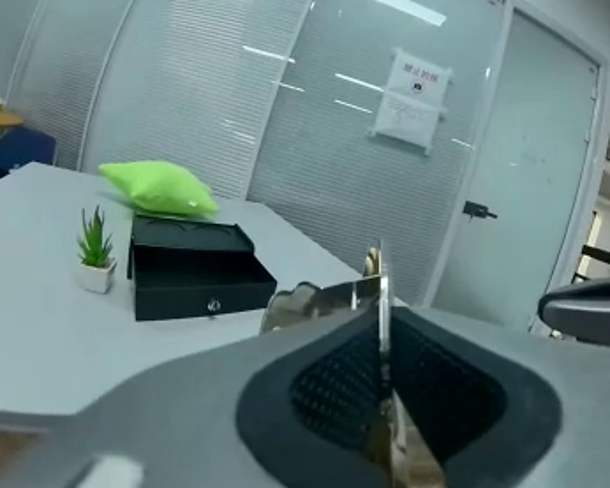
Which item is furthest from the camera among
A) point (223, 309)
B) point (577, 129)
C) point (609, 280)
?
point (577, 129)

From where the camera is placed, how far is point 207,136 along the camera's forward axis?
126.6 cm

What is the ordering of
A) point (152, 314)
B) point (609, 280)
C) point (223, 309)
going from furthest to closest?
point (223, 309), point (152, 314), point (609, 280)

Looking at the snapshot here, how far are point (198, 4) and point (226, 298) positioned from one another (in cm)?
152.7

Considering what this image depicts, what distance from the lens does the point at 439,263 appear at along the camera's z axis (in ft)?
4.36

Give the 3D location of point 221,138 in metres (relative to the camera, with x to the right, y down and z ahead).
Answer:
(-0.430, -0.494, 1.260)

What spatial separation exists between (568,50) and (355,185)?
68.45 inches

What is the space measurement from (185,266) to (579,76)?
7.472 feet

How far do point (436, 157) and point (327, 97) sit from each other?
0.64 meters

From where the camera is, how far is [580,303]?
0.14m

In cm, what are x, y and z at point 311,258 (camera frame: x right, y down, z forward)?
(1.7, 4.2, 81.2)

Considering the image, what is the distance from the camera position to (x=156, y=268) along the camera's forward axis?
50.5 cm

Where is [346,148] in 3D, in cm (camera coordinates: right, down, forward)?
(18.7, -45.5, 121.6)

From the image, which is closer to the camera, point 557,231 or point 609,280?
point 609,280

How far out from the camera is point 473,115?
42.48 inches

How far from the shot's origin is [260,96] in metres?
1.18

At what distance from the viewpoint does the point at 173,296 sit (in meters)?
0.41

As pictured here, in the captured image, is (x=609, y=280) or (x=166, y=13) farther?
(x=166, y=13)

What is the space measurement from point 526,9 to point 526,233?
1445 millimetres

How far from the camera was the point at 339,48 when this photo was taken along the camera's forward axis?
3.515 feet

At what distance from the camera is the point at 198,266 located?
1.793 ft

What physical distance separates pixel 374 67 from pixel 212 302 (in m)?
1.23
